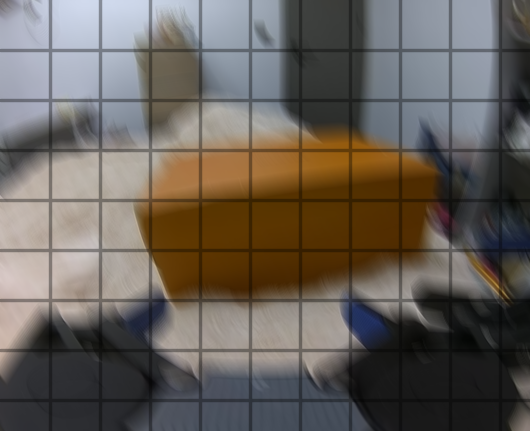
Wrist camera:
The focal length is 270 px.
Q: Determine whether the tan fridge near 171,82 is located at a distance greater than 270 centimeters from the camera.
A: no
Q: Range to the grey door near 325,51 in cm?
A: 193.9 centimeters
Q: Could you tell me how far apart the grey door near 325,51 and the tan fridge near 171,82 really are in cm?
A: 131.5 centimeters
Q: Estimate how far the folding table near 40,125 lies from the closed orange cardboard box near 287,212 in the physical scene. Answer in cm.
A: 195.0 centimeters
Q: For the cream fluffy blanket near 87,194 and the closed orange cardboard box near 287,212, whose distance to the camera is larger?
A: the cream fluffy blanket
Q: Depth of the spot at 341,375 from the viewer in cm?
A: 5.9 centimeters
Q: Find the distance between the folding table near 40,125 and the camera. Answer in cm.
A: 126.7 centimeters
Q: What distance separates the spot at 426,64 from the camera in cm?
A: 142.9 centimeters
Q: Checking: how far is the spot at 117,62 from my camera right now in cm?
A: 157.8 centimeters
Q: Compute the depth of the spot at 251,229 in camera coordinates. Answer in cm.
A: 21.8 centimeters
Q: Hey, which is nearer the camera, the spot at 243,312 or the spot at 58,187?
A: the spot at 243,312
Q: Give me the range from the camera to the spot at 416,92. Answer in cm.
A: 161.1 centimeters
